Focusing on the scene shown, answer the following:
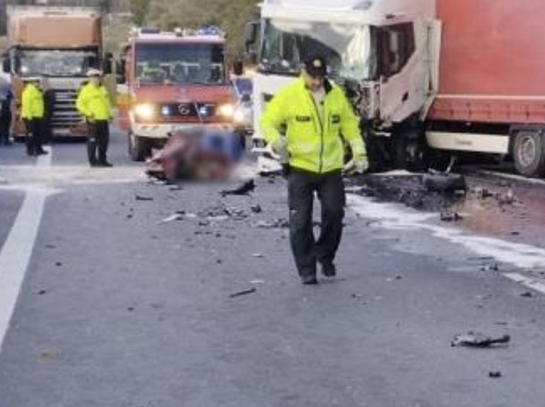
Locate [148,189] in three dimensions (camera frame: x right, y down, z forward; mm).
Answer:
(-1753, -204, 20208)

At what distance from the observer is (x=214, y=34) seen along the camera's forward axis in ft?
96.8

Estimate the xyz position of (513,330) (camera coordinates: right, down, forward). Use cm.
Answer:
(142, 75, 827)

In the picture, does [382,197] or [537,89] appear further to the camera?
[537,89]

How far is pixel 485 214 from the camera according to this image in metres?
16.0

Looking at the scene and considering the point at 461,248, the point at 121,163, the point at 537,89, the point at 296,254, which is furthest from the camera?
the point at 121,163

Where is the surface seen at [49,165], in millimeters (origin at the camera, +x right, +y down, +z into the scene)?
(-4210, -717, 26994)

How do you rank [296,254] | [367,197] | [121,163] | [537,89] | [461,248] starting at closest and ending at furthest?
[296,254]
[461,248]
[367,197]
[537,89]
[121,163]

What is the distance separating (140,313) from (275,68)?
15.2 meters

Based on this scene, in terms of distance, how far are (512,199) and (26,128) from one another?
17053 mm

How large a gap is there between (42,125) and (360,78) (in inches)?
455

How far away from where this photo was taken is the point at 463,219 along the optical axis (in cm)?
1531

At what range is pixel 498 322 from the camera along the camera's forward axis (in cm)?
857

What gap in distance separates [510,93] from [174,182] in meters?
5.76

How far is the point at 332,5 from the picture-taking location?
2321 cm

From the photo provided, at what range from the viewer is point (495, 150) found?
76.9 ft

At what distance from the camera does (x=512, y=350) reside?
301 inches

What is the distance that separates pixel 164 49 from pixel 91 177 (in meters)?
6.47

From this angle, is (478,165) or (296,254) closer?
(296,254)

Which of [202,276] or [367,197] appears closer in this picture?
[202,276]

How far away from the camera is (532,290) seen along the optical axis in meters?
9.88

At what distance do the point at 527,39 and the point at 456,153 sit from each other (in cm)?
375

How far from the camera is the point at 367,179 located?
2247cm
